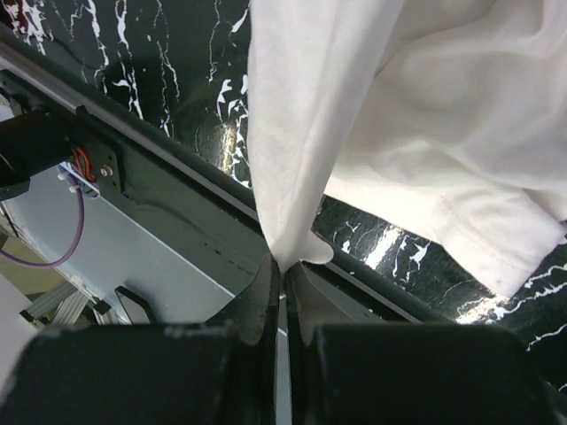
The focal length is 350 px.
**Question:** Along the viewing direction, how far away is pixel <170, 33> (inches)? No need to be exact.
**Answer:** 10 in

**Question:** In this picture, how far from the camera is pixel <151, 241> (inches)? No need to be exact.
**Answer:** 18 in

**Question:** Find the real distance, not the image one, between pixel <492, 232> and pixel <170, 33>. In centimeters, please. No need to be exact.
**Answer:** 25 cm

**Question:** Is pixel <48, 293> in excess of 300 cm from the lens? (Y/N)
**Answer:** N

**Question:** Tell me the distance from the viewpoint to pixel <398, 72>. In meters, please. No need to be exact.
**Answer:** 0.16 m

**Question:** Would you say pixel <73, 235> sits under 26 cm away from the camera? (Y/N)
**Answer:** N

